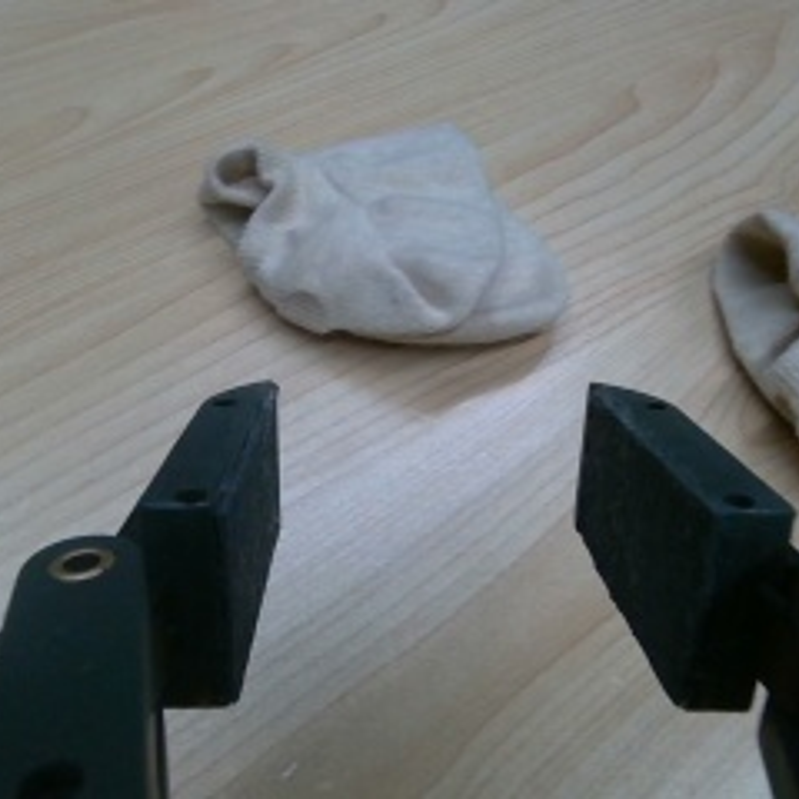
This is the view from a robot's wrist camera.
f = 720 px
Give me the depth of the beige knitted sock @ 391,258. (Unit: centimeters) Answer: roughly 17.7 centimeters
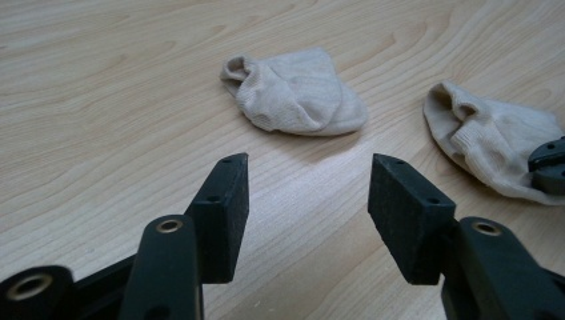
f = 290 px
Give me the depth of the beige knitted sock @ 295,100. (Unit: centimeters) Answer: roughly 17.8 centimeters
